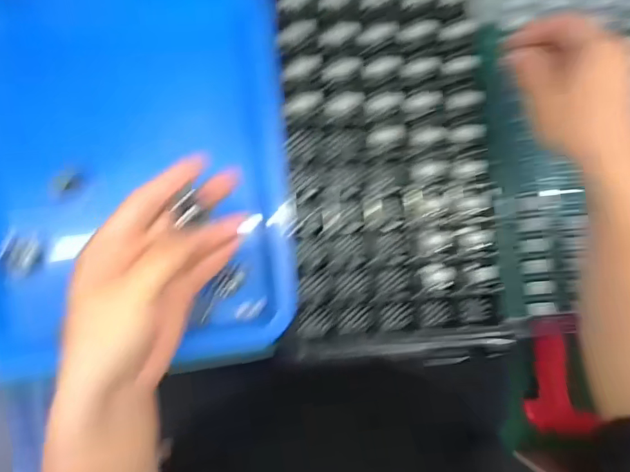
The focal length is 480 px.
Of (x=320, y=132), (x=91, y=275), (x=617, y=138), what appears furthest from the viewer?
(x=320, y=132)

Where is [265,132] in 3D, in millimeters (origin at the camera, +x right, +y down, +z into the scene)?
(-44, -90, 417)

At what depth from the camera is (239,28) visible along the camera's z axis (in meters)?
0.421

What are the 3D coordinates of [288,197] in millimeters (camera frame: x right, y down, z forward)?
(-23, -33, 413)

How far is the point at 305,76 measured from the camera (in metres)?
0.431

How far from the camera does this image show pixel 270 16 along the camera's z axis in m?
0.417

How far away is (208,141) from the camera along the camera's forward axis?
1.429 feet

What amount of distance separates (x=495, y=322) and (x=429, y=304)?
6.5 centimetres

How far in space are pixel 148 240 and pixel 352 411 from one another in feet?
0.869

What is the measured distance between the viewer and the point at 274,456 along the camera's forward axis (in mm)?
440

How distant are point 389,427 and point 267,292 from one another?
0.580ft

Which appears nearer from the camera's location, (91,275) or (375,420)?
(91,275)

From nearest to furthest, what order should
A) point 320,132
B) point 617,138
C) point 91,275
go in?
point 91,275 → point 617,138 → point 320,132

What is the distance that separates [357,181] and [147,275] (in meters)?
0.217

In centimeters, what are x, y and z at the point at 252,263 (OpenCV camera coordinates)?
(-5.6, 2.4, 42.1)

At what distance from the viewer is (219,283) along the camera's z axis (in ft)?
1.382

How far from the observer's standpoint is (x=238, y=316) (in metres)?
0.418

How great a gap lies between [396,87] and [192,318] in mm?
276

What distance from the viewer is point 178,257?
30.5cm

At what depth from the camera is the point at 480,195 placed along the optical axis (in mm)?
441

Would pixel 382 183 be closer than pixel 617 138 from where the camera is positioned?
No

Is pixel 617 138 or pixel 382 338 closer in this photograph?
pixel 617 138

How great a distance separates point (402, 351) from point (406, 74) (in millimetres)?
256
